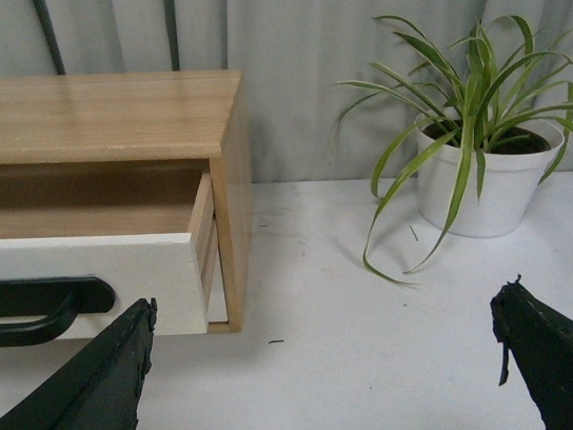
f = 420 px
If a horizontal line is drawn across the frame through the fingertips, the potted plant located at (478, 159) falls above it.
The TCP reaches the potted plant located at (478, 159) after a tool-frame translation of 21.8 cm right, 11.7 cm down and 35.0 cm forward.
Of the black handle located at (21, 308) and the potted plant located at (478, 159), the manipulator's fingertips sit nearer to the black handle.
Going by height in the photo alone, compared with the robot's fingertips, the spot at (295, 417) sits lower.
